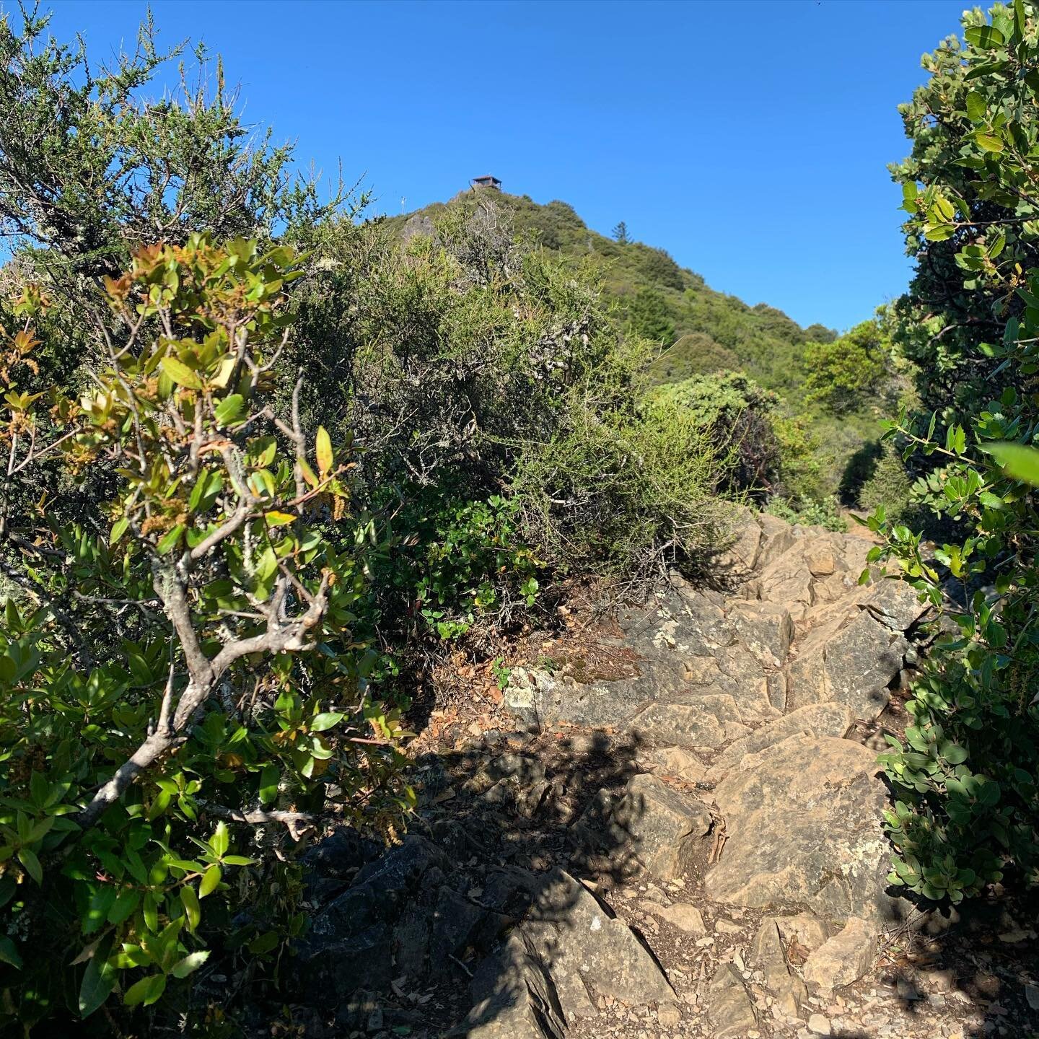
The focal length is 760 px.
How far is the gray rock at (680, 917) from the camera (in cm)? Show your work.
Edges: (649, 902), (705, 934)
Physical size ~ 34.8 cm
Apparent size = sqrt((705 - 649)**2 + (934 - 902)**2) = 64 px
Distance = focal length * physical size / apparent size = 760 * 34.8 / 64 = 413.2 cm
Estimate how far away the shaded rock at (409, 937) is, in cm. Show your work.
Edges: (411, 904), (411, 979)
Physical size ~ 35.7 cm
Apparent size = 979 - 904 = 75 px
Distance = focal length * physical size / apparent size = 760 * 35.7 / 75 = 361.8 cm
